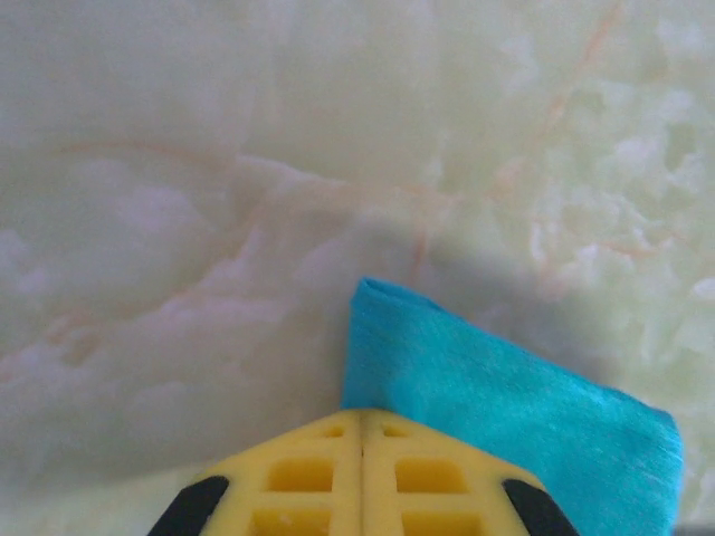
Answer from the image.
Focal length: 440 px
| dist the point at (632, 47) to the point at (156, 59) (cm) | 12 |
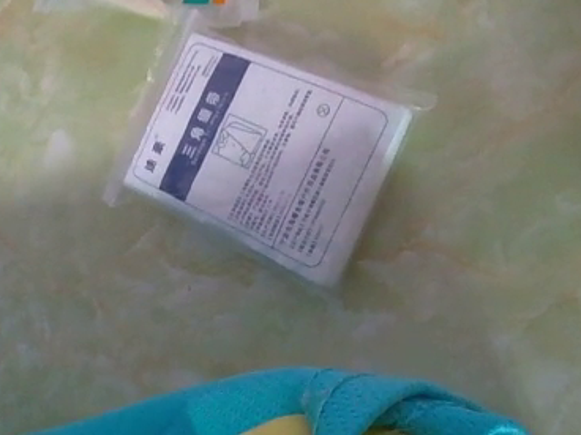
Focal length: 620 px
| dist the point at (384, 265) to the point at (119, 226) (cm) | 12 |
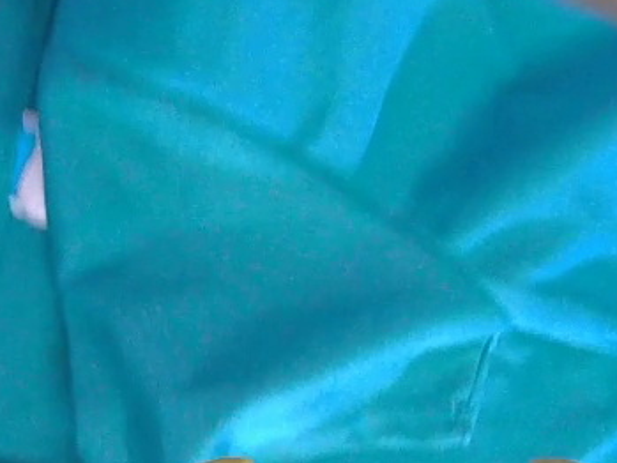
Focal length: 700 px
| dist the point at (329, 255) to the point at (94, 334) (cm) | 7 |
